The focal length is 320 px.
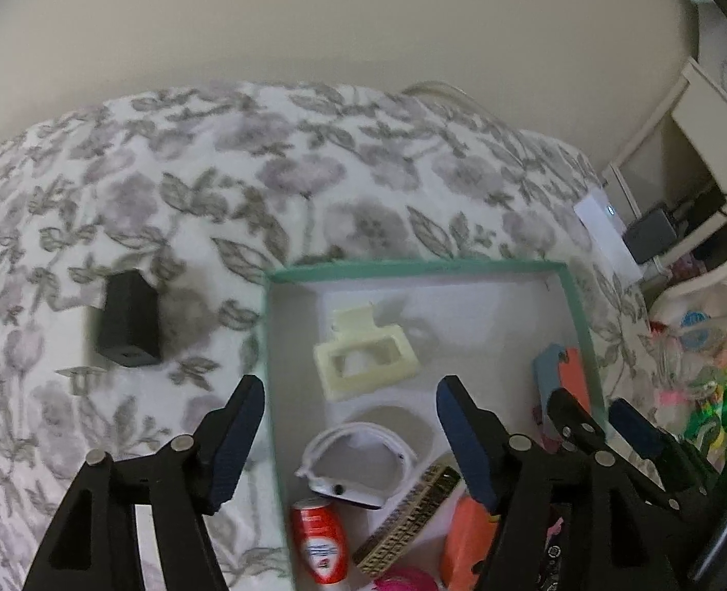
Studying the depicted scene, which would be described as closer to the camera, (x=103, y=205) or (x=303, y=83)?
(x=103, y=205)

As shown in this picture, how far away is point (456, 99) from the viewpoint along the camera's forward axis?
0.339m

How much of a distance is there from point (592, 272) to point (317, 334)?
0.273 m

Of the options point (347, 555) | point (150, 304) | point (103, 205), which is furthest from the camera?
point (103, 205)

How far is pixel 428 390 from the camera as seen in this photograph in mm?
186

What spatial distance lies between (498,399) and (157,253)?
259 millimetres

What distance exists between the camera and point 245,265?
20.0 cm

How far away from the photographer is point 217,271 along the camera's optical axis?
0.639 ft

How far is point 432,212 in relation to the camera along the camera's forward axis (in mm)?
244

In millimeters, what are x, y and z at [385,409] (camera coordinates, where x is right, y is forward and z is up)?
(14, 178, -67)

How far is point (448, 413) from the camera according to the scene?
99 mm

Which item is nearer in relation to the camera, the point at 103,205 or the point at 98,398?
the point at 98,398

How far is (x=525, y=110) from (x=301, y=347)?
418mm

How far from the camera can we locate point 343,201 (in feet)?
0.762

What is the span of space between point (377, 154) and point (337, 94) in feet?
0.343

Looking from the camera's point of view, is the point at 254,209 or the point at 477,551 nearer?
the point at 477,551

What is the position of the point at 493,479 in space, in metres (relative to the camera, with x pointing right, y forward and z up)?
(0.034, 0.066, -0.046)

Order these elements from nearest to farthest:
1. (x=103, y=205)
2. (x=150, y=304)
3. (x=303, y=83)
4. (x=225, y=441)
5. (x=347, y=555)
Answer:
(x=225, y=441), (x=347, y=555), (x=150, y=304), (x=103, y=205), (x=303, y=83)

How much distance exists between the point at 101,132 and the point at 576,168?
1.938 ft

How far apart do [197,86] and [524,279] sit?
1.308 ft

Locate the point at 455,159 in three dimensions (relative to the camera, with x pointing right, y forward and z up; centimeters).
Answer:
(8.9, 27.6, 13.0)

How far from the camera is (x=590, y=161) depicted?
0.399 meters

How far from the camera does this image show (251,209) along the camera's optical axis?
216 millimetres
